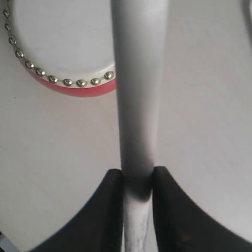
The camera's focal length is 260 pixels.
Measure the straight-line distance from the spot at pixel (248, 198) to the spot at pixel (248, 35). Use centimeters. 22.3 centimeters
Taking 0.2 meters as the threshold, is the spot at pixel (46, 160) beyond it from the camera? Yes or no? Yes
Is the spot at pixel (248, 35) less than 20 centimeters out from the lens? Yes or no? No
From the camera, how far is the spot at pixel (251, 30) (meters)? 0.340 meters
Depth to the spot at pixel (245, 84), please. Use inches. 13.7 inches
